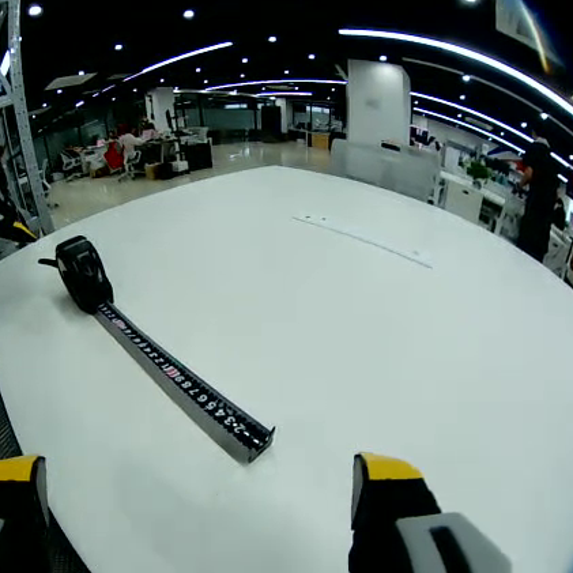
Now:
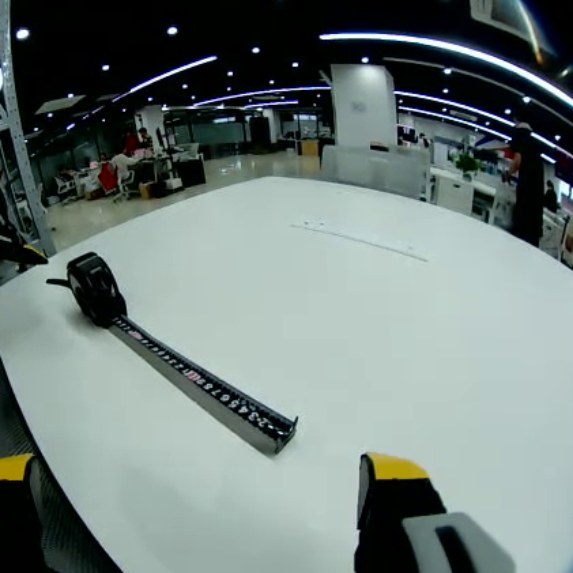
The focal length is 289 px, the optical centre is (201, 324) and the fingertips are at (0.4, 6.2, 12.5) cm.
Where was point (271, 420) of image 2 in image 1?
[248, 427]
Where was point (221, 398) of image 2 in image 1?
[198, 398]
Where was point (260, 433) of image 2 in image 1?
[235, 440]
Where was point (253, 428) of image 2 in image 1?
[228, 433]
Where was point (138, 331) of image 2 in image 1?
[122, 319]
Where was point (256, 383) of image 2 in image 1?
[237, 384]
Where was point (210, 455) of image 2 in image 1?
[182, 457]
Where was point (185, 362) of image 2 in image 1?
[166, 357]
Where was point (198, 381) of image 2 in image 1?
[176, 378]
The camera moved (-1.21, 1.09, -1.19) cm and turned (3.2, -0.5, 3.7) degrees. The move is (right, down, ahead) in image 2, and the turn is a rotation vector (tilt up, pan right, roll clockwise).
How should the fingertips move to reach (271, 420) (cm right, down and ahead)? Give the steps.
Match in image 1: (248, 427)
Lens distortion: small
Corrected for the turn = (248, 427) rotated by (-3.2, 0.5, -3.7) degrees = (259, 442)
Shift in y = 442 - 420 = 22 px
Pixels from centre = 442 - 324 = 118 px
Depth = (focal length * move down - pixels from centre * move ahead) / shift = (289 * 1.09 - 118 * (-1.19)) / 22 = (315.01 - (-140.42)) / 22 = 455.43 / 22 = 20.7 cm
Right of the camera ~ 5.4 cm
Down from the camera ~ 7.4 cm
From the fingertips = (right, down, depth) - fingertips = (5.4, 7.4, 20.7) - (0.4, 6.2, 12.5) = (5.0, 1.2, 8.2) cm
Between the fingers? no
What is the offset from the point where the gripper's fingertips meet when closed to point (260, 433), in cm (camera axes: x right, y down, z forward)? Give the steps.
Match in image 1: (235, 440)
Lens distortion: small
Corrected for the turn = (235, 440) rotated by (-3.2, 0.5, -3.7) degrees = (247, 457)
Shift in y = 457 - 433 = 24 px
Pixels from centre = 457 - 324 = 133 px
Depth = (focal length * move down - pixels from centre * move ahead) / shift = (289 * 1.09 - 133 * (-1.19)) / 24 = (315.01 - (-158.27)) / 24 = 473.28 / 24 = 19.7 cm
Right of the camera ~ 4.3 cm
Down from the camera ~ 8.0 cm
From the fingertips = (right, down, depth) - fingertips = (4.3, 8.0, 19.7) - (0.4, 6.2, 12.5) = (3.9, 1.8, 7.2) cm
Between the fingers? no
